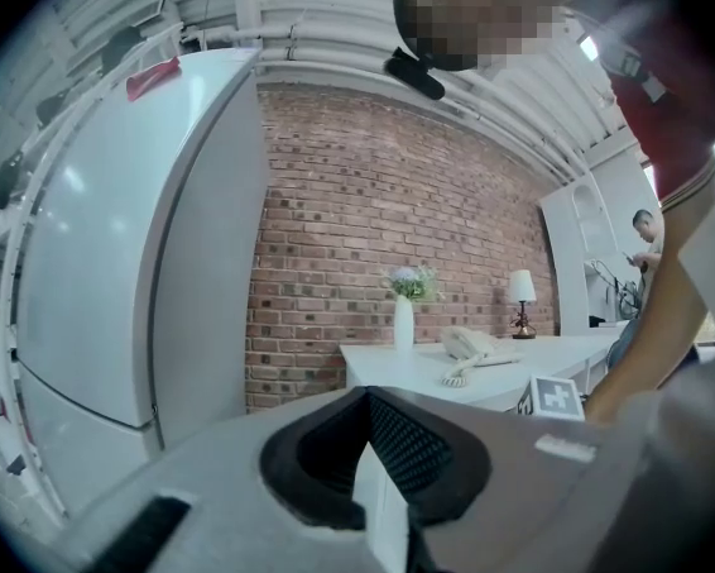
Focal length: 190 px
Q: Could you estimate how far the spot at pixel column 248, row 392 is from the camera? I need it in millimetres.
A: Around 662 millimetres.
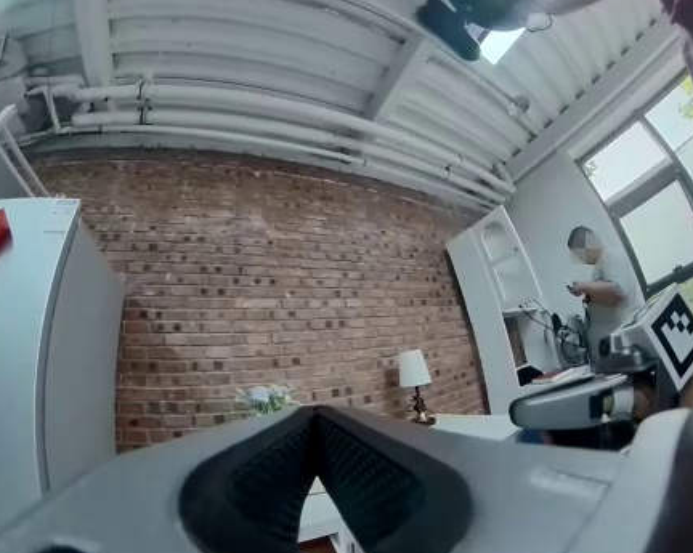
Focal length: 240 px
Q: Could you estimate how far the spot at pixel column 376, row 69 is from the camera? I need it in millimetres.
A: Around 1455 millimetres.
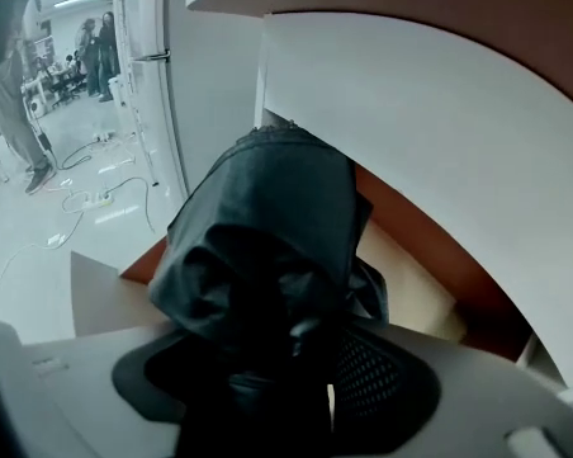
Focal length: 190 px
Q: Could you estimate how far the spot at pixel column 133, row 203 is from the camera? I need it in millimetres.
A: Around 856 millimetres.
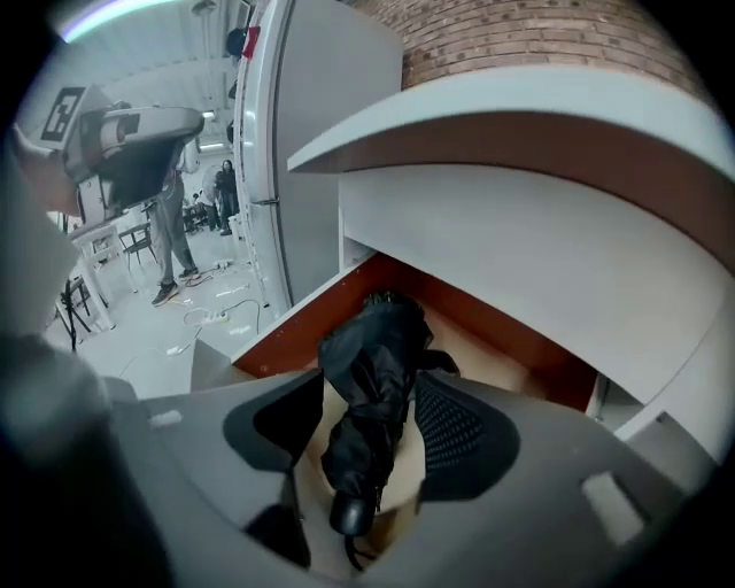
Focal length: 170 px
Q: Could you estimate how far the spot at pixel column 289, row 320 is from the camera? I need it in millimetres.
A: Around 199 millimetres.
